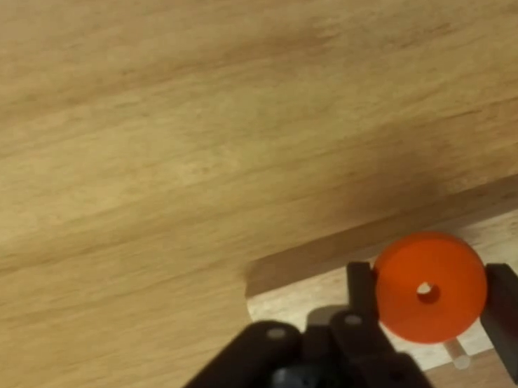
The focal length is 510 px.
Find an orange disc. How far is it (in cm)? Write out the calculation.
Position in the image: (430, 263)
Edge pixels: (412, 342), (445, 233)
Size in pixels = √((445 − 412)² + (342 − 233)²) = 114 px
Actual size ≈ 3.5 cm
Depth = focal length × actual size / size in pixels = 510 × 3.5 / 114 = 15.7 cm
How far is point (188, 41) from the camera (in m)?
0.17
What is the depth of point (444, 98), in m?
0.18
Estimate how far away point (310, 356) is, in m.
0.12
